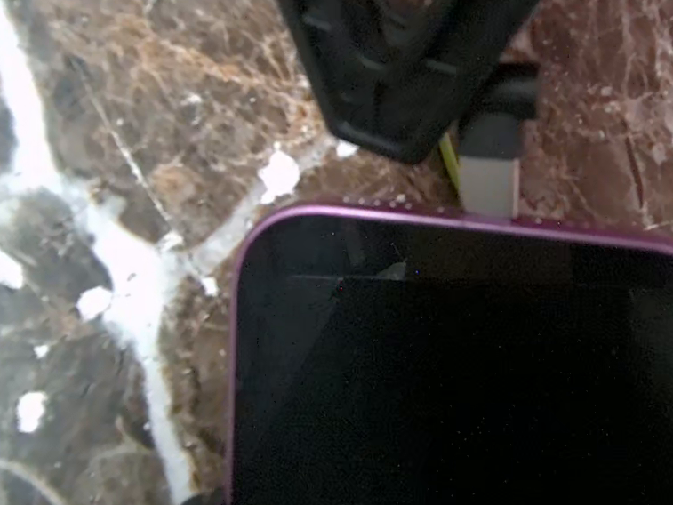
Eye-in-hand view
Input: Along the viewing direction, how far away is the spot at [500, 113]?
Output: Roughly 7.5 cm.
Input: The spot at [294, 354] is how far from the spot at [298, 298]?
Output: Roughly 0.8 cm.
Input: Using depth, how far is the spot at [425, 28] from the spot at [311, 246]?
Output: Roughly 3.3 cm.
Input: I'd like the distance from the camera to the spot at [311, 246].
Output: Roughly 8.6 cm.
Input: Work out how far the spot at [298, 298] is from the camera's viewpoint.
Output: Roughly 8.8 cm.
Input: In this photo, does the spot at [330, 388] lie less than 4 cm from the point the shot was taken from? (yes/no)
Output: No.
Input: Verify: the spot at [425, 28] has smaller depth from the camera than the spot at [294, 354]. (yes/no)
Output: Yes.
